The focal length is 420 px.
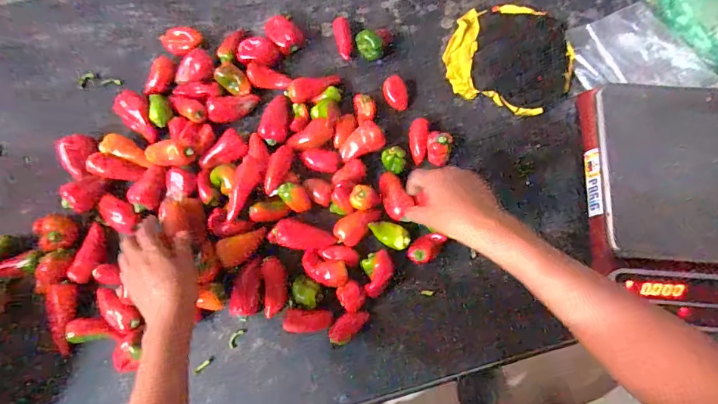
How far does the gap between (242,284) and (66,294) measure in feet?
0.749

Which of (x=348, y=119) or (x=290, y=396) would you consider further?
(x=348, y=119)

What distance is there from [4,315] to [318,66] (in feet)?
1.807

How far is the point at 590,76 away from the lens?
65.2cm

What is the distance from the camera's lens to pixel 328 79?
64.5 centimetres

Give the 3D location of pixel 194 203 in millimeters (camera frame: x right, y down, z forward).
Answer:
(-231, 3, 602)

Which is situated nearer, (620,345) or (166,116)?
(620,345)

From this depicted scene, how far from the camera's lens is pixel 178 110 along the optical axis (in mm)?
624

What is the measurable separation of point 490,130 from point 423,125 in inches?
4.64

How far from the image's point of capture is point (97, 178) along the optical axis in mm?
592

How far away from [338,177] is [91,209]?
13.53 inches

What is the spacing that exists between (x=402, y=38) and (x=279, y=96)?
8.85 inches

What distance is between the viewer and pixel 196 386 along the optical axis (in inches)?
21.25

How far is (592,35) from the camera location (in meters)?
0.675

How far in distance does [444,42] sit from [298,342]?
0.509 meters

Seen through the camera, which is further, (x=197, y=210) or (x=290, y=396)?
(x=197, y=210)

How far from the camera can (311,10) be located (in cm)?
68.6

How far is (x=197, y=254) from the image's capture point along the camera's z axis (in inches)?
22.66

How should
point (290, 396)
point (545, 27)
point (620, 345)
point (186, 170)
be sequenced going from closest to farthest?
point (620, 345) → point (290, 396) → point (186, 170) → point (545, 27)

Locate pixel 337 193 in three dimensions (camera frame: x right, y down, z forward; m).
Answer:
(-0.030, -0.012, 0.576)

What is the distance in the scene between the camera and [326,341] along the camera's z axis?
1.826 feet

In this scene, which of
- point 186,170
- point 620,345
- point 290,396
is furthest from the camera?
point 186,170

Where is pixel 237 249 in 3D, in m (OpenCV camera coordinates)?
(-0.163, 0.063, 0.571)
